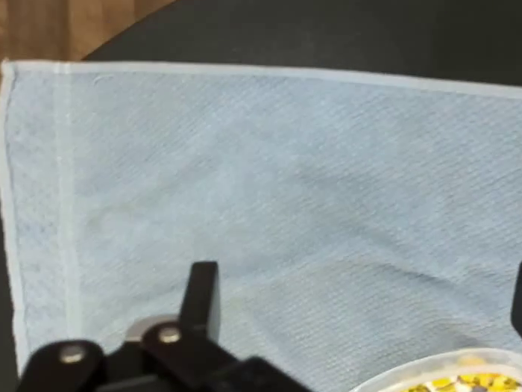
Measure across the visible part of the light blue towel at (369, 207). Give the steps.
True span ≈ 22.0 cm
Opposite edges: (362, 381), (375, 75)
Span in pixels = √((375 - 362)² + (381 - 75)²) = 306 px
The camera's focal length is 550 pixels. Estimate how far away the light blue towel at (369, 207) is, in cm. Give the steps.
Depth = focal length · true span / span in pixels = 550 · 22.0 / 306 = 39.5 cm
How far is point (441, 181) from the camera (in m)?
0.36
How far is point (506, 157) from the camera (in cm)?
34.2
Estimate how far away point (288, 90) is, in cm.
37.0
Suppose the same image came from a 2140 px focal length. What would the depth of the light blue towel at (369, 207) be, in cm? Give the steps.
Depth = focal length · true span / span in pixels = 2140 · 22.0 / 306 = 153.9 cm
